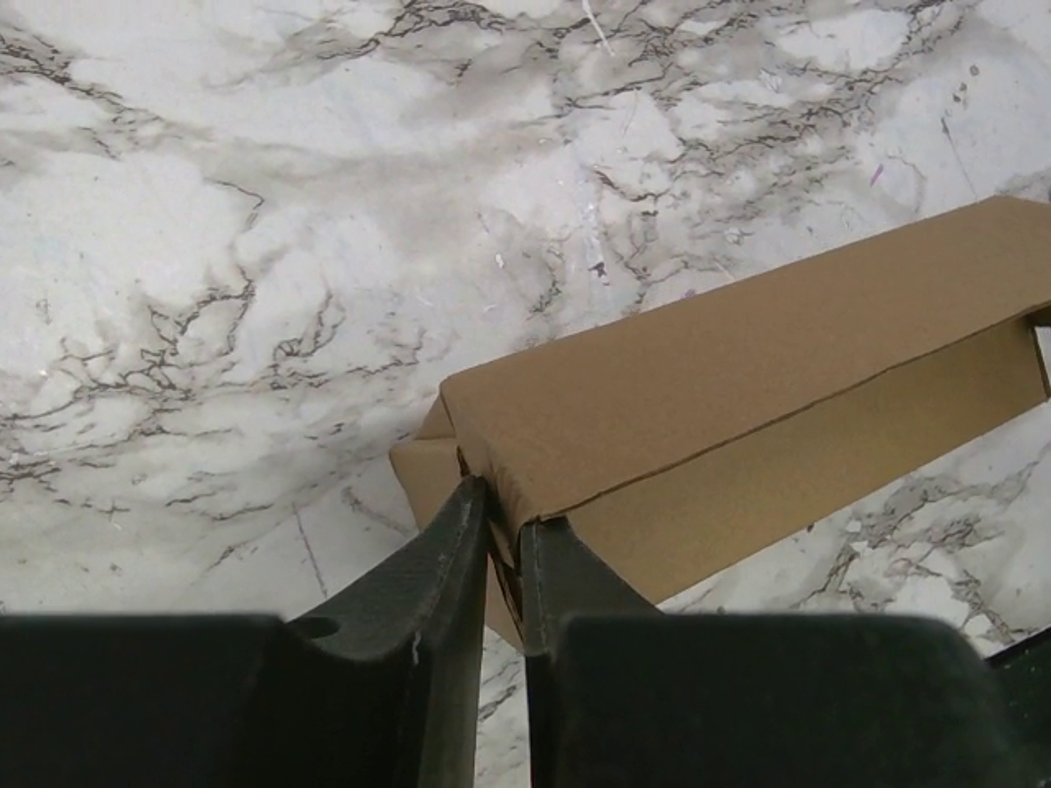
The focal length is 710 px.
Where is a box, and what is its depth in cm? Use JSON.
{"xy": [695, 426], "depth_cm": 13.5}
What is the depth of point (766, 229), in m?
0.290
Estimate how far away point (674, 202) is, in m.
0.275
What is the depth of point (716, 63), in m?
0.282
